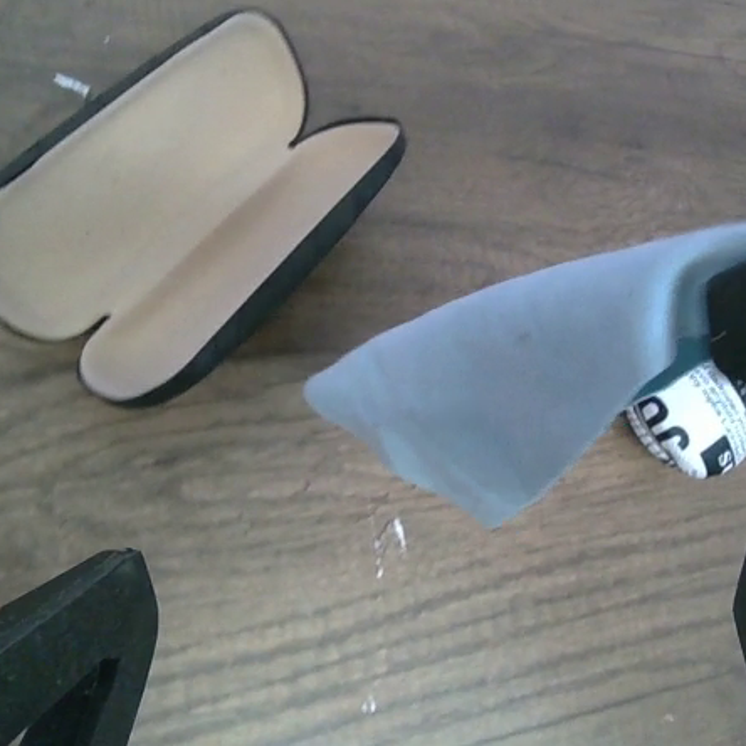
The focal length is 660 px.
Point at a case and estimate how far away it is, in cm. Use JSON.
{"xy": [168, 215], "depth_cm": 26.5}
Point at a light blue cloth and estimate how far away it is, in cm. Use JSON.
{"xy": [511, 394], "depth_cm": 13.1}
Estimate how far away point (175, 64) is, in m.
0.24
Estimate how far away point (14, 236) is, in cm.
21.8
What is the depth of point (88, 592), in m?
0.08
